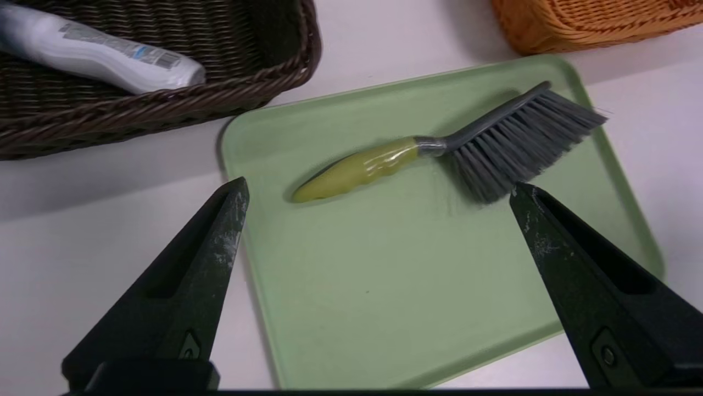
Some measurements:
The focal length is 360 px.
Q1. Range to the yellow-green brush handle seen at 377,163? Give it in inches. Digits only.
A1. 12.0

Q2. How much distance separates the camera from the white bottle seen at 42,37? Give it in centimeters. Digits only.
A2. 25.9

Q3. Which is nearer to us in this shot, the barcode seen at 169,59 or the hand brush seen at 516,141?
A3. barcode

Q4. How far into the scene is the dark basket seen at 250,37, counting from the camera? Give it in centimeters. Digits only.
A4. 33.1

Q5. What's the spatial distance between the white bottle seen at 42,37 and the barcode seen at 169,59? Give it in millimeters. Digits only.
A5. 89

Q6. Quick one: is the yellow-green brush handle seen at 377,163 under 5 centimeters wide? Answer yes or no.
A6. Yes

